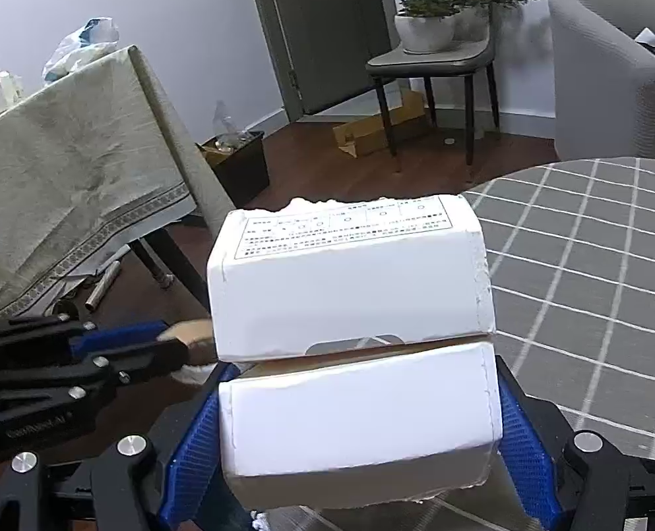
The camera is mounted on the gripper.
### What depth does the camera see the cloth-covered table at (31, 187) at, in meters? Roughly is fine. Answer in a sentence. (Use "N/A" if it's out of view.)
The depth is 0.45 m.

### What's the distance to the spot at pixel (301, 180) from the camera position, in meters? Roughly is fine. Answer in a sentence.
The camera is 1.66 m from the spot at pixel (301, 180).

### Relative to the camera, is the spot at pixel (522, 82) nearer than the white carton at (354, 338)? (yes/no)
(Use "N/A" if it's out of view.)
no

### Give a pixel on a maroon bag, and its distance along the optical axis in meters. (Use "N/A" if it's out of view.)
N/A

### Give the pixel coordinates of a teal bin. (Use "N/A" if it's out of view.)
N/A

